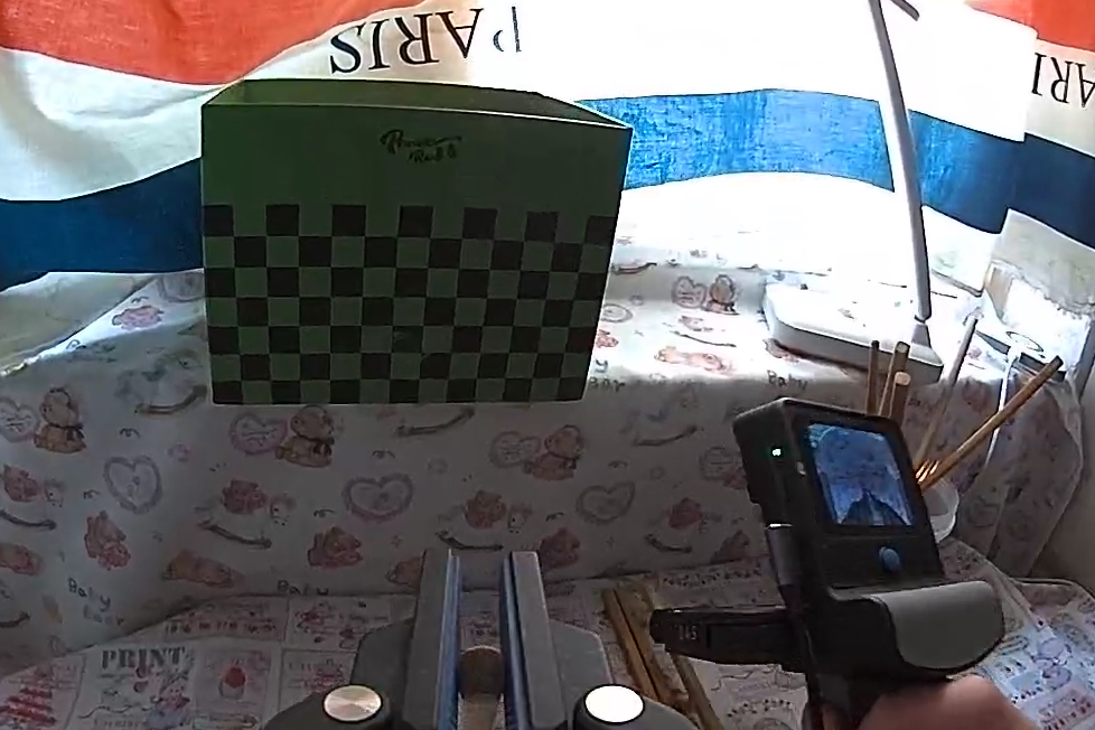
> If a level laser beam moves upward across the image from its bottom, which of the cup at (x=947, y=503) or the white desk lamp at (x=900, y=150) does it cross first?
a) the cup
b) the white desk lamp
a) the cup
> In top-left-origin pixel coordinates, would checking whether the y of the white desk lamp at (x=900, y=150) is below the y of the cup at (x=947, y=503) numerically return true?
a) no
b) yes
b) yes
